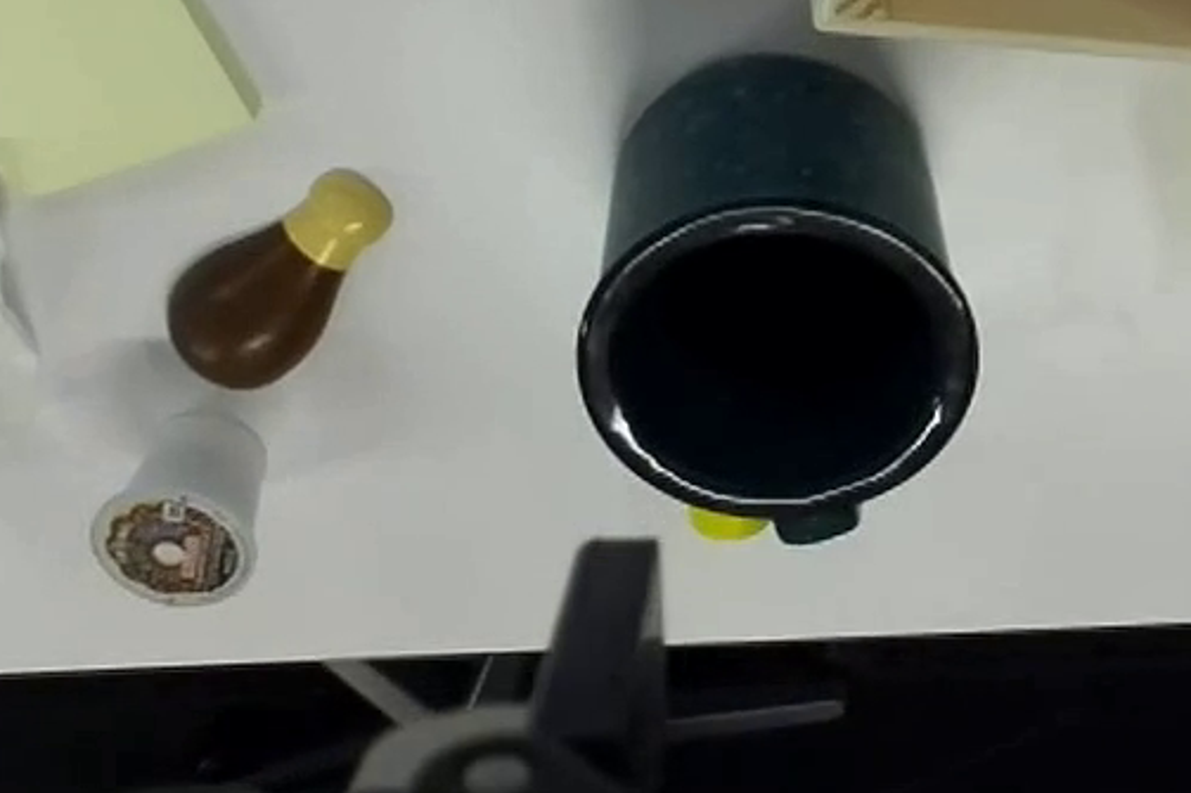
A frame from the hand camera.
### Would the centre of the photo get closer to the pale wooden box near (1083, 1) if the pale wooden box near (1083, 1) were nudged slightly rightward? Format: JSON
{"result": "no"}

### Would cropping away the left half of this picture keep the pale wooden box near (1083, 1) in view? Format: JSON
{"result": "yes"}

